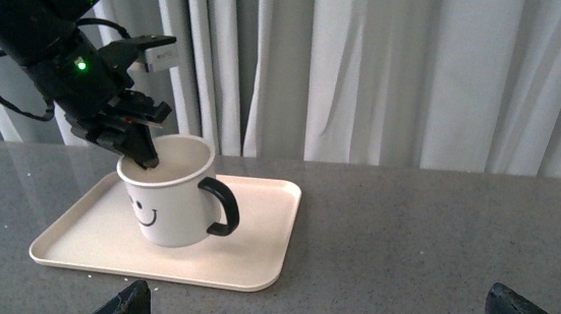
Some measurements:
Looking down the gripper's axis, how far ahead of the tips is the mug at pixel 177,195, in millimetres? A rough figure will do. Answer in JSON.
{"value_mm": 278}

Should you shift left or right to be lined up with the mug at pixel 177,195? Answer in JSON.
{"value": "left"}

